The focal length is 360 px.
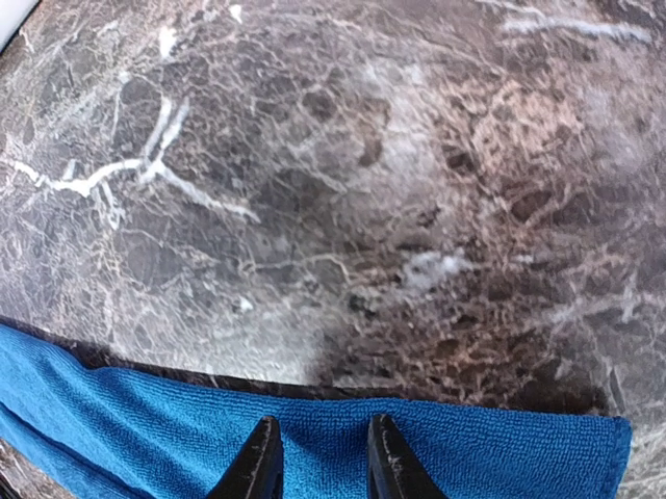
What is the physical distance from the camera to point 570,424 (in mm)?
72

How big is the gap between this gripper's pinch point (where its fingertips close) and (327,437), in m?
0.003

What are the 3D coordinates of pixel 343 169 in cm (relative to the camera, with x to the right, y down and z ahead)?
(0.5, -2.1, 9.2)

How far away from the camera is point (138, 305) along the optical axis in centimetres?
12.2

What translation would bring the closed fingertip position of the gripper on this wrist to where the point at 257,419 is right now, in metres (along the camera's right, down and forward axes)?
(-0.021, 0.002, 0.010)

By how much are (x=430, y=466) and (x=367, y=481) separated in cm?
2.0

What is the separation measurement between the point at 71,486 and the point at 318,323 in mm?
196

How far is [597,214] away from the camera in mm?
72

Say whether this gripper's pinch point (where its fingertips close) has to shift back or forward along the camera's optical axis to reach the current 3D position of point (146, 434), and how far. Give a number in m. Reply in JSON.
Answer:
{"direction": "forward", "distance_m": 0.023}

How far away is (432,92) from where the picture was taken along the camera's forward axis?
0.272 feet

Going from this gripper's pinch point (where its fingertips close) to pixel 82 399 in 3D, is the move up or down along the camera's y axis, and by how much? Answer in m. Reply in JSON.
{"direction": "down", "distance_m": 0.018}

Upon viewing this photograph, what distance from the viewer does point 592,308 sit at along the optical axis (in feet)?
0.243

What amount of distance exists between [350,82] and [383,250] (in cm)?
4.6

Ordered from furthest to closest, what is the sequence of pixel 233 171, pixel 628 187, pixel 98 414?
pixel 98 414, pixel 233 171, pixel 628 187

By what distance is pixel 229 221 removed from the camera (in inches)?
4.14

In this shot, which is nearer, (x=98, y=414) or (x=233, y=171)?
(x=233, y=171)

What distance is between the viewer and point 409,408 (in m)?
0.091

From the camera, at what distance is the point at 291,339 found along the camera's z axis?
0.335 feet

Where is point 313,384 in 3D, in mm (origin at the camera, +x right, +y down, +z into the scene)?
(-3, 40, 101)

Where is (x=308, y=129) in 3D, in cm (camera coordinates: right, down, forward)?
(-0.4, -3.3, 9.5)

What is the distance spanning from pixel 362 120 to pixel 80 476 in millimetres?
225

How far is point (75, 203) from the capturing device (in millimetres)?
132

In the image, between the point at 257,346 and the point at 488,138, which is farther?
the point at 257,346

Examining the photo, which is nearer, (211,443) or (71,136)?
(211,443)

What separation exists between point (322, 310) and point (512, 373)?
5.6cm

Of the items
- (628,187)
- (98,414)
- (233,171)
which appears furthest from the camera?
(98,414)
